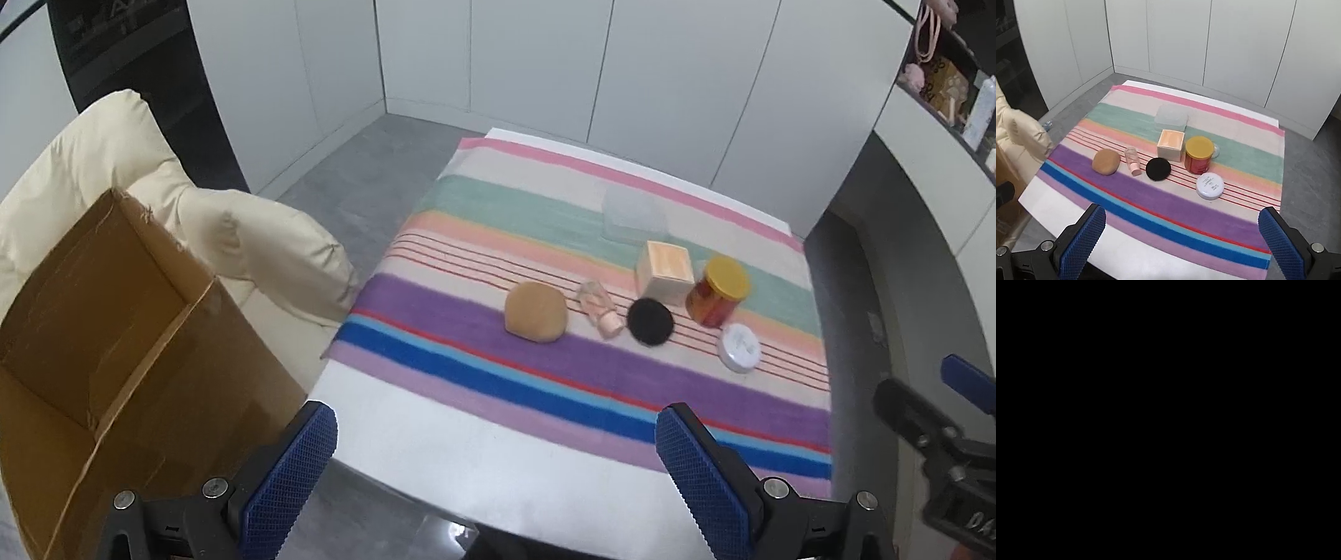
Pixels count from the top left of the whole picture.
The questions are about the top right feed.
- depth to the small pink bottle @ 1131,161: 39.2 centimetres
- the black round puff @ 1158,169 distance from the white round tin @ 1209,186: 11.3 centimetres
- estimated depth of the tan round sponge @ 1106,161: 39.6 centimetres
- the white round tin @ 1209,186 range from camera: 34.9 centimetres
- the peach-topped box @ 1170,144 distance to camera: 38.7 centimetres
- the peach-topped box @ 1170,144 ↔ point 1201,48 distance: 98.6 centimetres
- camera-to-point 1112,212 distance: 33.3 centimetres
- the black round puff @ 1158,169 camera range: 38.9 centimetres
